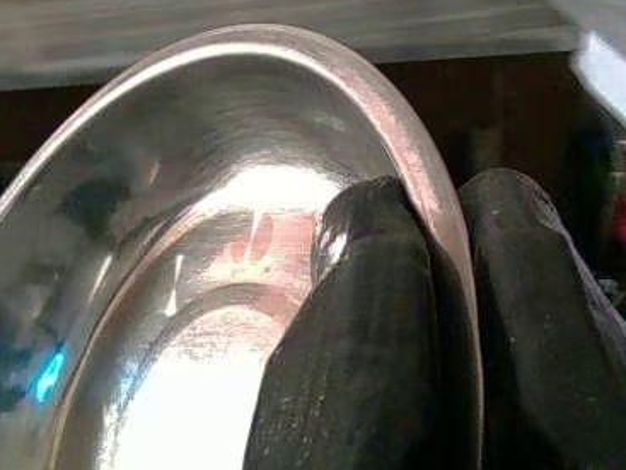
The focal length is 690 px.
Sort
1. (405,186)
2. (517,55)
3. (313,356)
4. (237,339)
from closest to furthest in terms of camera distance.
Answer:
(313,356) → (405,186) → (237,339) → (517,55)

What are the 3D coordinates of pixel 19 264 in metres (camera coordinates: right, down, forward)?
(-0.071, 0.007, 0.178)

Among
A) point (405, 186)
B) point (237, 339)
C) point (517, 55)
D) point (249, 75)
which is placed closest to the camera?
point (405, 186)

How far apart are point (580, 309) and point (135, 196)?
132 millimetres

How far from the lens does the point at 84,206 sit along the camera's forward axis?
0.18 metres

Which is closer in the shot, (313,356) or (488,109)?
(313,356)

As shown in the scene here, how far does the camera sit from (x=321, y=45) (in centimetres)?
11.7

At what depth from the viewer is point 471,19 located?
23.04 inches

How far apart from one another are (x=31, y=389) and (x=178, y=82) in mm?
90

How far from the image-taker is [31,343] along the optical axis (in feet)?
0.60

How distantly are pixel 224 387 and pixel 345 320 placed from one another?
10.0cm

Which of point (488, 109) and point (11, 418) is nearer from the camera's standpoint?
point (11, 418)

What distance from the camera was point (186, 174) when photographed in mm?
171

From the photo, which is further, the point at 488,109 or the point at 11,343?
the point at 488,109

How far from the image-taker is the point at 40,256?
0.18m

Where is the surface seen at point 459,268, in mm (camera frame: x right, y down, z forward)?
(16, 4, 77)

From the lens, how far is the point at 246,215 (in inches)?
6.55

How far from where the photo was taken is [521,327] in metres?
0.07

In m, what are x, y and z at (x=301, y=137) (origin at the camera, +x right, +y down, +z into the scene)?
(-0.003, -0.021, 0.146)

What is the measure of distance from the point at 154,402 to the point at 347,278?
11.5 cm

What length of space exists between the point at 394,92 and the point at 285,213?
6.0cm

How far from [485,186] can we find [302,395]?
4.2 cm

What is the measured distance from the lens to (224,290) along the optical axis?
0.17m
